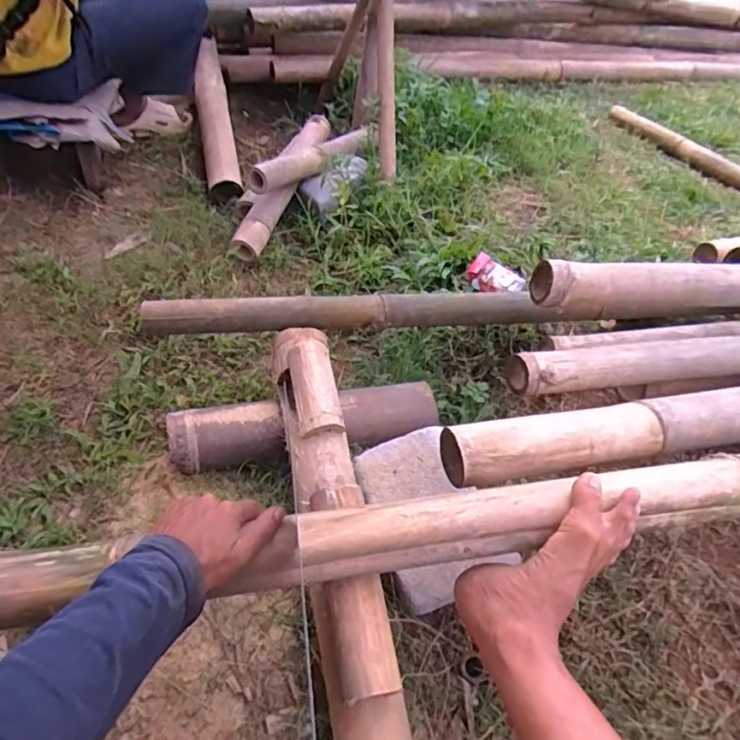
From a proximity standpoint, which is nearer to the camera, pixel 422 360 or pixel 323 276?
pixel 422 360

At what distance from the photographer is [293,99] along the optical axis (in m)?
1.747

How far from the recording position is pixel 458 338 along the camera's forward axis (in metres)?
1.086

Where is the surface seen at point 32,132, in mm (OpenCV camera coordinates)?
(-729, -514, 1164)

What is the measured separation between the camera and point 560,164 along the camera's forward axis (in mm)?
1568

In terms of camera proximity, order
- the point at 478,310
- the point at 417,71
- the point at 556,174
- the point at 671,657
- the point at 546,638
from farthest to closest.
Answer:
the point at 417,71, the point at 556,174, the point at 478,310, the point at 671,657, the point at 546,638

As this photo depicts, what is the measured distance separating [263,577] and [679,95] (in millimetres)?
2352

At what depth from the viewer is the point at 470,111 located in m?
1.561

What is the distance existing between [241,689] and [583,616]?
47.0cm

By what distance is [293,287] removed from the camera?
1.233 metres

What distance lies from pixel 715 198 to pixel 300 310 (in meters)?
1.288

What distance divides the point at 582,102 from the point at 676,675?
6.001ft

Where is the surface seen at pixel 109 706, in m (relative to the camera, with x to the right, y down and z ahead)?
(-0.204, 0.263, 0.412)

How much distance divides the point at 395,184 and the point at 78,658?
1.150 meters

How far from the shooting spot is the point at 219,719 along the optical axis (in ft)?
2.102

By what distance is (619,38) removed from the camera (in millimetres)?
2275

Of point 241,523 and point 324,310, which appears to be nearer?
point 241,523

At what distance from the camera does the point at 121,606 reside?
1.423 ft

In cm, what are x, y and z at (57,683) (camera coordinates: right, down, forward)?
(-22.0, 22.2, 37.3)

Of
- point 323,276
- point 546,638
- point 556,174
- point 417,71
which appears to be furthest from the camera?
point 417,71

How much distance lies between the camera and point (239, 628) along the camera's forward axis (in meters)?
0.703

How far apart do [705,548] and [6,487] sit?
106.0 cm

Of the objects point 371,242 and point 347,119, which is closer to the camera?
point 371,242
